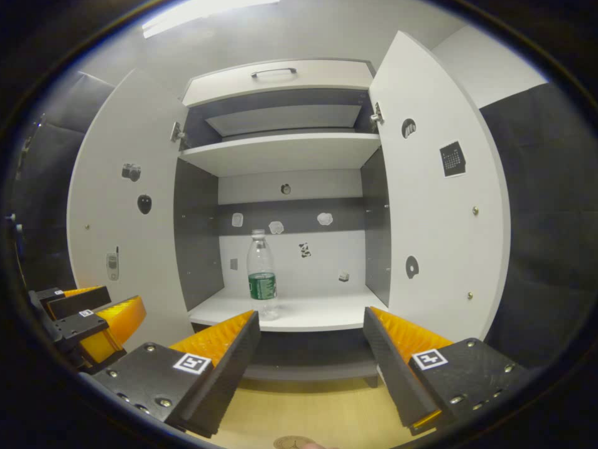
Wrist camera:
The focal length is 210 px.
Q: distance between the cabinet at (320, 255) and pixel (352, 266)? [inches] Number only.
4.6
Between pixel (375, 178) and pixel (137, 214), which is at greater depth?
pixel (375, 178)
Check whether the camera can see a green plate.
No
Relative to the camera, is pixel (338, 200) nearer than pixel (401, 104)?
No
